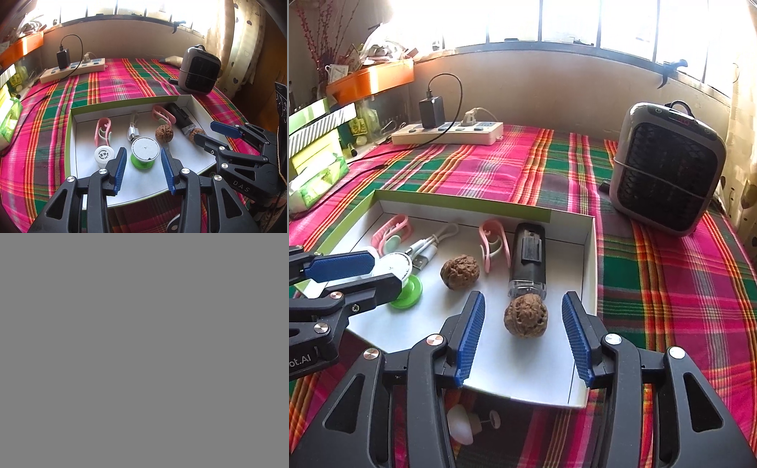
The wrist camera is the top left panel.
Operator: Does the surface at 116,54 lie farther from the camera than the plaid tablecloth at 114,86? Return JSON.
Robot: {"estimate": true}
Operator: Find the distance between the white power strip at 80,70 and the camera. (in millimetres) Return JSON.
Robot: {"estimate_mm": 291}
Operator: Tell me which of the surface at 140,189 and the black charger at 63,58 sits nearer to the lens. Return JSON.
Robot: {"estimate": "surface at 140,189"}
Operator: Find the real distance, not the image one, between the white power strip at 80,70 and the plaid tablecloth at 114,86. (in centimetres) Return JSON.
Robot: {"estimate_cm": 15.5}
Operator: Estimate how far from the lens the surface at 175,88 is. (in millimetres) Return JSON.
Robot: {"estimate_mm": 297}
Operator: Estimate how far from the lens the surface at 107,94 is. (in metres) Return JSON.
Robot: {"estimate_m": 0.238}
